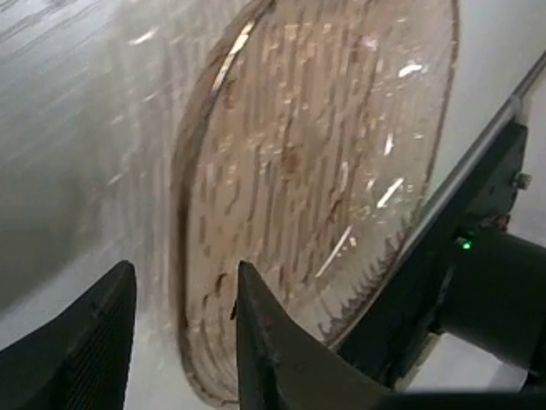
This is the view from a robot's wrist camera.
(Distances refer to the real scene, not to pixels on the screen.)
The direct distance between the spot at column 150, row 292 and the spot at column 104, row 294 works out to 0.060 m.
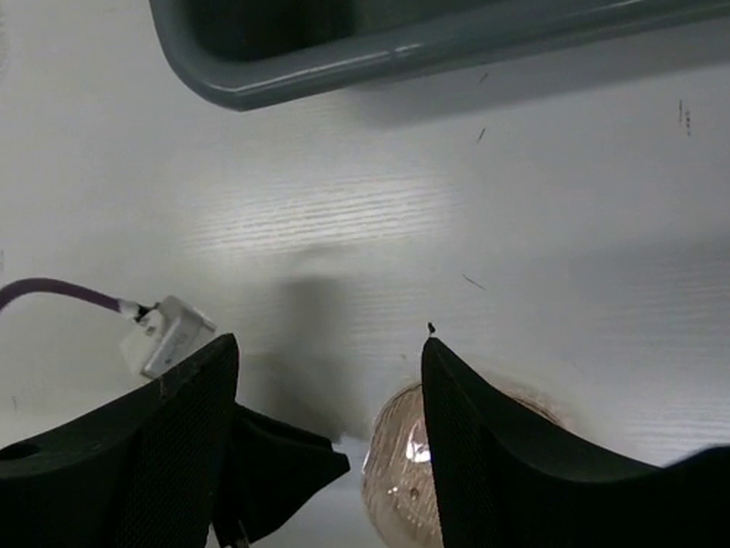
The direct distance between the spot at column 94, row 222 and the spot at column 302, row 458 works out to 0.264 m.
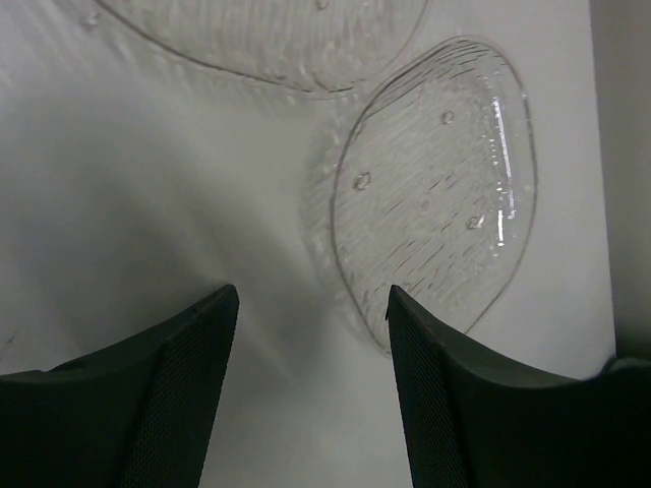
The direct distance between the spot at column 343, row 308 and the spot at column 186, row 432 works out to 0.102 m.
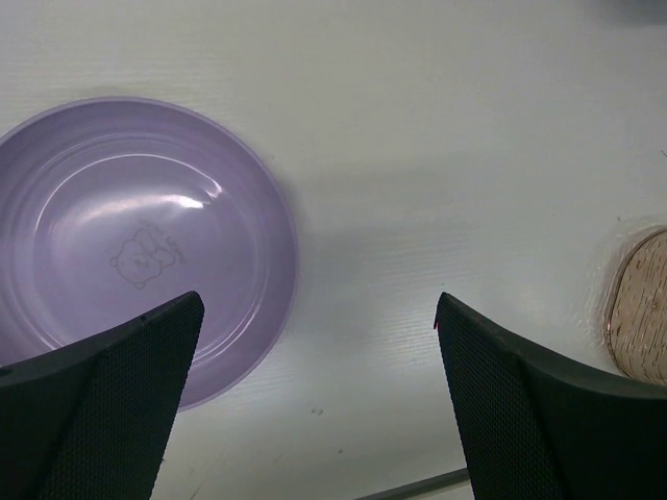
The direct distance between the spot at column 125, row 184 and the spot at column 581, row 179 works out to 0.351 m.
